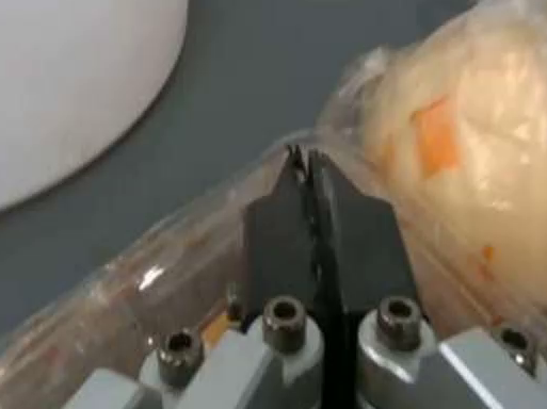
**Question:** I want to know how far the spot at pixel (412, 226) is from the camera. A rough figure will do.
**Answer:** 14 centimeters

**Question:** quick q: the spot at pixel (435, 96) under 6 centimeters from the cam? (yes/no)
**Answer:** no

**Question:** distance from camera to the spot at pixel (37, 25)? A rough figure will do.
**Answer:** 14 centimeters

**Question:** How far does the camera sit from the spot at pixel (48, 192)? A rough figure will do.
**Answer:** 18 centimeters

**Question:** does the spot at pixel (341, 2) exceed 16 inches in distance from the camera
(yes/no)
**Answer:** no

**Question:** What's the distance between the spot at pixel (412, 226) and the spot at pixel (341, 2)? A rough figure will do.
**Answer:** 14 centimeters

